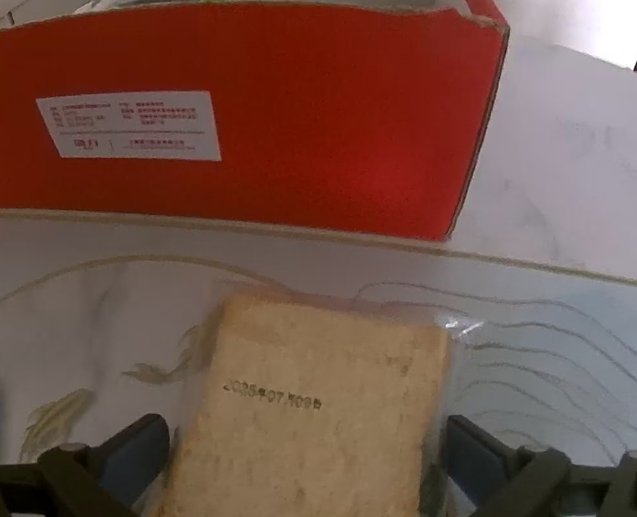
Can you tell how far point (289, 321) is from the camera?
Depth: 15.7 centimetres.
Say the depth of point (528, 127).
Somewhere near 28.2 centimetres.
Compared with point (379, 483), is point (4, 293) closer to the camera?
No.
What's the as-the-crow-flies distance from point (379, 483) to point (289, 321)?
About 6.0 centimetres.
What depth does the camera see point (363, 451) at?
It's about 12.8 centimetres away.
